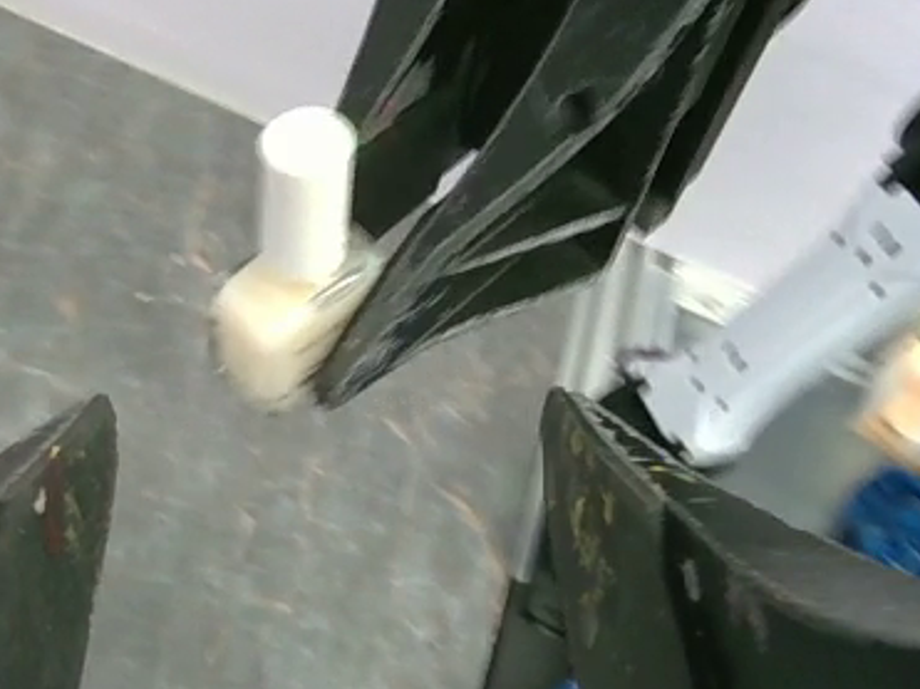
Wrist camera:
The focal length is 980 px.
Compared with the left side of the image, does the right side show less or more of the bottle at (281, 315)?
Less
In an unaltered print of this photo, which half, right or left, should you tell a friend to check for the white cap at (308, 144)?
Left
